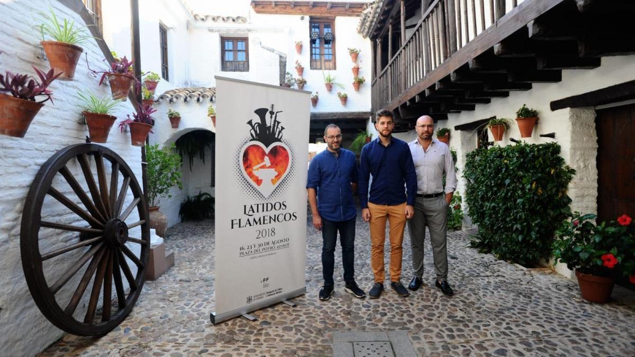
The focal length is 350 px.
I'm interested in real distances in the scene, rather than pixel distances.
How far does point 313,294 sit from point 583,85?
3.81 metres

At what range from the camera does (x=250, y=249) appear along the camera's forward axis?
3.37 meters

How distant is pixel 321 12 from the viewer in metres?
10.7

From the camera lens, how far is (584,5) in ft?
7.15

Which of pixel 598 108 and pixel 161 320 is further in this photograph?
pixel 598 108

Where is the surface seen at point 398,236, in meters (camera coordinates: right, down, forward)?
(0.86, 0.61, 3.67)

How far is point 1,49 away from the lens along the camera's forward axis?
96.5 inches

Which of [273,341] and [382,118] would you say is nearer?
[273,341]

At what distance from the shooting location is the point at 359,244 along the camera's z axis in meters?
6.39

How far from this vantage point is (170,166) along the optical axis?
646 cm

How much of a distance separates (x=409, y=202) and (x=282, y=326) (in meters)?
1.74

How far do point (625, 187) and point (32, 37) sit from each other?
586 centimetres

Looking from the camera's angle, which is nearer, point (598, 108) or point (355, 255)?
point (598, 108)

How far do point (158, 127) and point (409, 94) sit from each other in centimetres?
585

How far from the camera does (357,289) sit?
3.78 meters

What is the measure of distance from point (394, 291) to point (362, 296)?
0.41 m

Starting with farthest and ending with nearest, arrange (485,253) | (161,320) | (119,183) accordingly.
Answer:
(485,253)
(119,183)
(161,320)

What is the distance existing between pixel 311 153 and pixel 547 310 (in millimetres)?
17010

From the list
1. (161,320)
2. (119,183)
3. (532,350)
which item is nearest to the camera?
(532,350)

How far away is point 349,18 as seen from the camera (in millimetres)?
10828

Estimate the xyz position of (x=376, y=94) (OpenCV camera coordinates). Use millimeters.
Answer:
(1682, -2383, 9867)

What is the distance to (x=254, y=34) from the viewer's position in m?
10.8

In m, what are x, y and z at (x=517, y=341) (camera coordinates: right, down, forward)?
(1.62, 1.32, 2.81)
